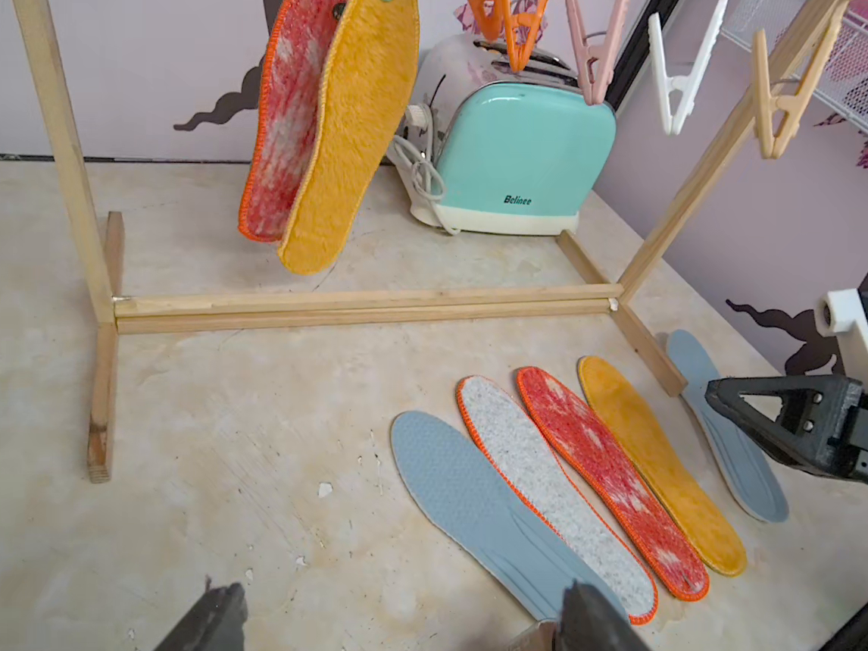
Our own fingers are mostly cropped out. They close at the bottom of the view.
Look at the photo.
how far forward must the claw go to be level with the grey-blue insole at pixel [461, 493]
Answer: About 0.265 m along the axis.
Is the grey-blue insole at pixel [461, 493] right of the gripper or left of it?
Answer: Right!
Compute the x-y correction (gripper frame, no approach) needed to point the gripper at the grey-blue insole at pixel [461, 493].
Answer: Move the gripper 0.058 m to the right and 0.226 m down.
